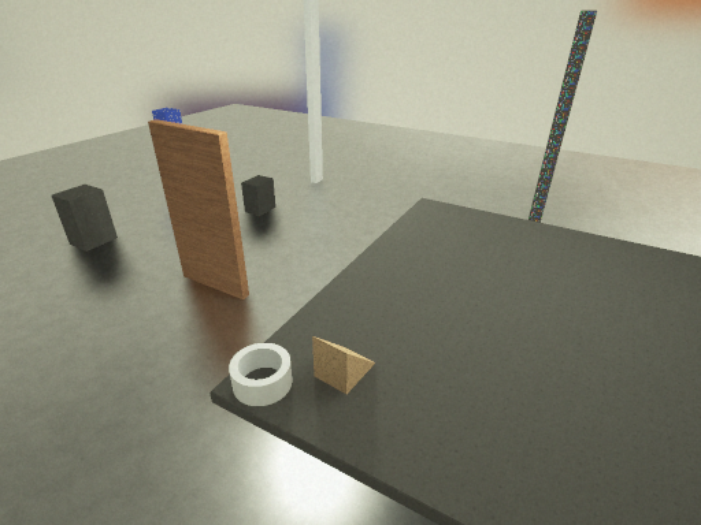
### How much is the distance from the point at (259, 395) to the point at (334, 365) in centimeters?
13.4 cm.

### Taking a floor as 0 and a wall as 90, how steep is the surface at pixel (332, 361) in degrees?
90°.

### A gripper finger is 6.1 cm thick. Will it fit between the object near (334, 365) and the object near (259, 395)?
No.

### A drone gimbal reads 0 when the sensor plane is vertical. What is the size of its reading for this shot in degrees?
31°.

